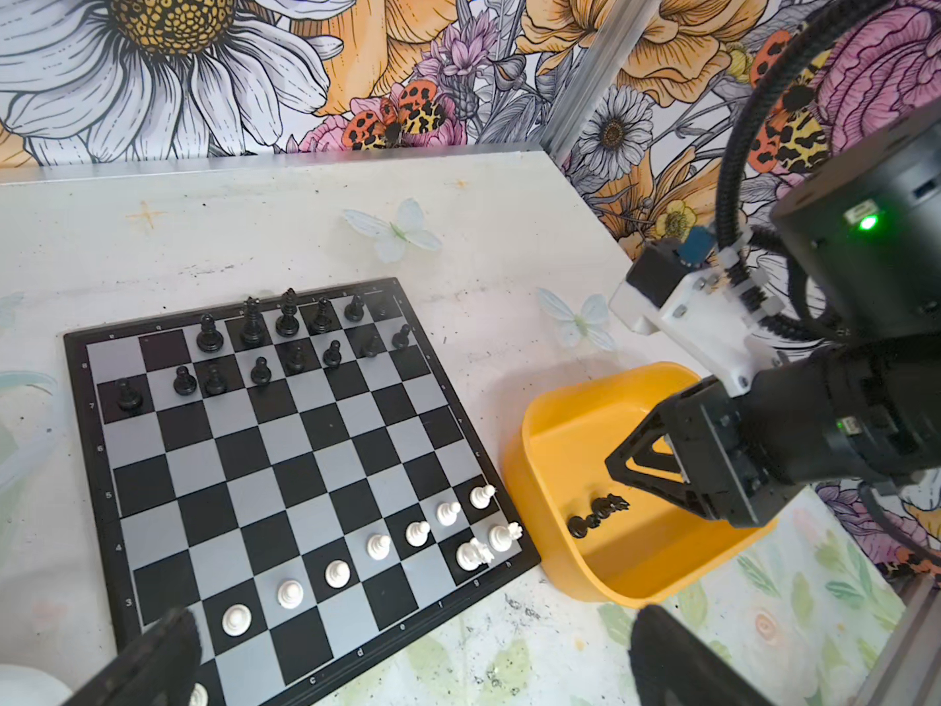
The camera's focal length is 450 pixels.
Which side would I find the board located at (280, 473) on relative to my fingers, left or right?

left

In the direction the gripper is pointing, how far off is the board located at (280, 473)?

206 millimetres

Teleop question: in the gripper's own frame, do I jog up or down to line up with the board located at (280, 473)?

down

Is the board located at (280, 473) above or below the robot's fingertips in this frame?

above

